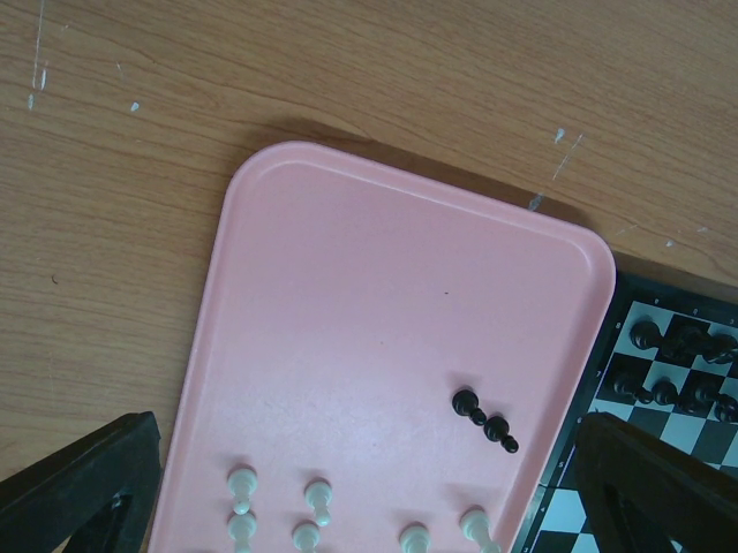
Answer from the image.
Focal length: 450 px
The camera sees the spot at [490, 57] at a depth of 8.9 inches.
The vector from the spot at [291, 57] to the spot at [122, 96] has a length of 3.0 inches.
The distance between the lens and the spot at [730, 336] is 11.2 inches.
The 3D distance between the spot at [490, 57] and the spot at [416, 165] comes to 2.6 inches.
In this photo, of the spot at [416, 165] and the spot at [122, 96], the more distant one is the spot at [416, 165].
